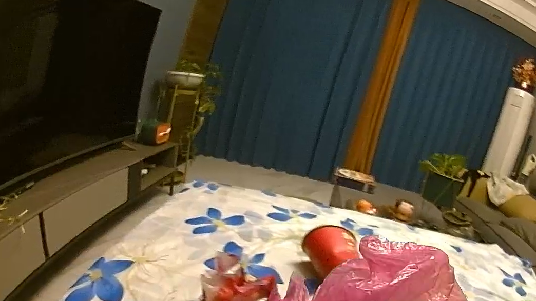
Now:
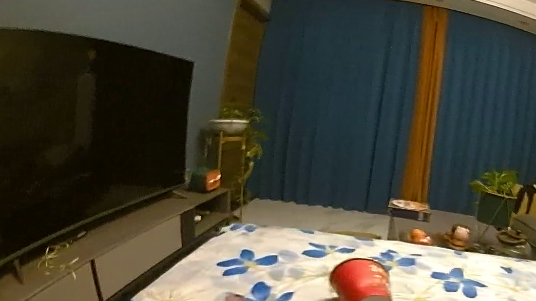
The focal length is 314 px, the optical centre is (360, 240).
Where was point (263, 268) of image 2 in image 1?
[231, 228]
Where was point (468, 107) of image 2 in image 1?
[424, 87]
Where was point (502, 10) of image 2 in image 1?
[478, 1]
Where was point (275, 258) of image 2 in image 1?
[241, 218]
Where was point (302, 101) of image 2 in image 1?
[259, 60]
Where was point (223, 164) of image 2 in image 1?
[174, 117]
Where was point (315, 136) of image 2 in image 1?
[267, 97]
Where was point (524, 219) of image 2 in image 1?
[465, 201]
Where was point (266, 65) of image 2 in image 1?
[229, 21]
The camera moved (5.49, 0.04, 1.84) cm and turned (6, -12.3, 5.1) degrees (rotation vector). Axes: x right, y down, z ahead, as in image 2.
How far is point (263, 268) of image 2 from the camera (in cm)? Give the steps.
In image 1: (231, 228)
Lens distortion: too large to triangulate
Depth ≈ 47.1 cm
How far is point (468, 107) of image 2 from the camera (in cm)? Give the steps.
In image 1: (424, 87)
Lens distortion: too large to triangulate
Depth ≈ 291.2 cm
